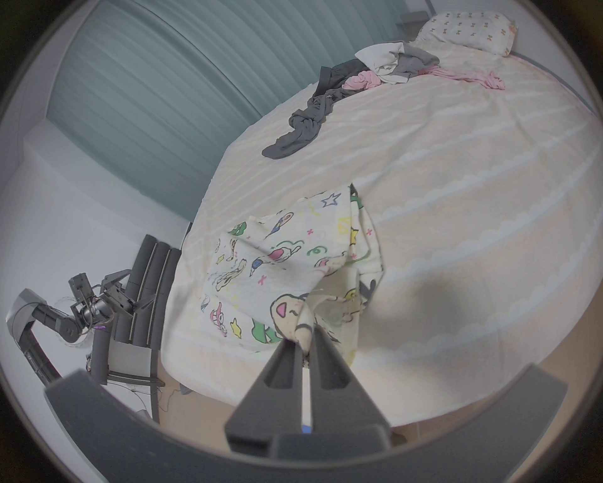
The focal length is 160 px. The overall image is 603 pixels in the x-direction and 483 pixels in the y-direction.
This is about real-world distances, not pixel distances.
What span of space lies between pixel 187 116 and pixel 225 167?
3.158ft

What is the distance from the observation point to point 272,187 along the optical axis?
1.236 feet

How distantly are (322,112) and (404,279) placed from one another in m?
0.493

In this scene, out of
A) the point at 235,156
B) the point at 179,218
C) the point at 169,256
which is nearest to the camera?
the point at 235,156

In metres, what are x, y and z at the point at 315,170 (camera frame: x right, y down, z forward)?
(0.029, -0.144, 0.314)

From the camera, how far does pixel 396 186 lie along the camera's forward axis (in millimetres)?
195

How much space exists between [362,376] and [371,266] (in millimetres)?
110

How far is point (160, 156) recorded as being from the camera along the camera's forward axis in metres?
1.237

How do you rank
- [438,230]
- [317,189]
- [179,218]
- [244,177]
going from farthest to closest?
[179,218], [244,177], [317,189], [438,230]

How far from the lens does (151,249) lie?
56.84 inches

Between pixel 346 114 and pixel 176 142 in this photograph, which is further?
pixel 176 142

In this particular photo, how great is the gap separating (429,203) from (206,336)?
0.426m

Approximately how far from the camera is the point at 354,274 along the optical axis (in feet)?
0.475

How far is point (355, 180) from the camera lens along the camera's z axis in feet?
0.797

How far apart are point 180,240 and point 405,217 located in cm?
235.8

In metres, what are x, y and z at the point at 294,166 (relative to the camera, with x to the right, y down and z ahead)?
(-0.015, -0.179, 0.367)

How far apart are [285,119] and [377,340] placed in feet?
2.622

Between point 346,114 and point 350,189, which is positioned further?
point 346,114

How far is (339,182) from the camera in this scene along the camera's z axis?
0.261 meters

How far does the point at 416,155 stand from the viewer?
0.641 feet

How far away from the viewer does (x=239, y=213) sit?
415 millimetres

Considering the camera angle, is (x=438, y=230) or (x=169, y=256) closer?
(x=438, y=230)

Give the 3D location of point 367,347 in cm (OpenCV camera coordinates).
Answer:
(6.5, 10.2, 13.4)
